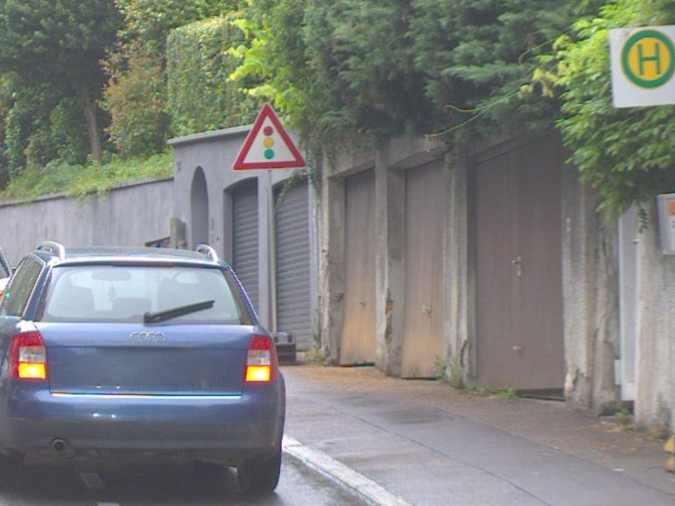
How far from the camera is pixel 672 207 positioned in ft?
67.1

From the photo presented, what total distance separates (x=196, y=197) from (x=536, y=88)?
21639 mm

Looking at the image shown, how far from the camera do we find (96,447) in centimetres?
1667

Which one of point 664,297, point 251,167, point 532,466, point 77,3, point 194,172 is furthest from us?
point 77,3

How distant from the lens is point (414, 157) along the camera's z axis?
30011mm

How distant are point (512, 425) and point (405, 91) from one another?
3.92m

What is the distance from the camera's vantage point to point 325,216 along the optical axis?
35405 mm

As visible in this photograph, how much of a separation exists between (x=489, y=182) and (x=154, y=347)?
10590 mm

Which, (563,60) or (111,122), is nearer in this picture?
(563,60)

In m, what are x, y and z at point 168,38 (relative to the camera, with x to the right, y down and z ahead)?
(-2.78, -3.51, 49.55)

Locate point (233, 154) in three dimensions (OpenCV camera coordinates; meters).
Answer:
(-1.37, -1.30, 39.94)

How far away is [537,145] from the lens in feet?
82.9

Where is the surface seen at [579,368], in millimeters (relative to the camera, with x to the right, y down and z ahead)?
(1888, 898, 23612)

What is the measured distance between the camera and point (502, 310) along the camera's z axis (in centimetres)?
2662

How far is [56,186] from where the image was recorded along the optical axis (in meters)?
54.8

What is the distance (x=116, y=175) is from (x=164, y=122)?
4.18ft

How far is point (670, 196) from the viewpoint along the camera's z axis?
19.9m

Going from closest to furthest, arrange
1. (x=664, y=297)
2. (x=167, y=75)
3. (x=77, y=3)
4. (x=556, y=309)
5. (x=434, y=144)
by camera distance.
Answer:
1. (x=664, y=297)
2. (x=556, y=309)
3. (x=434, y=144)
4. (x=167, y=75)
5. (x=77, y=3)

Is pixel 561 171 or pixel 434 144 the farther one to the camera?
pixel 434 144

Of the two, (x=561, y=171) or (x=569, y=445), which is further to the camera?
(x=561, y=171)

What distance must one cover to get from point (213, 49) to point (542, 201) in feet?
68.9

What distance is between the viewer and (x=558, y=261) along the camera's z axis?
24416 millimetres

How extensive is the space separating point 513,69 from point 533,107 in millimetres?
366
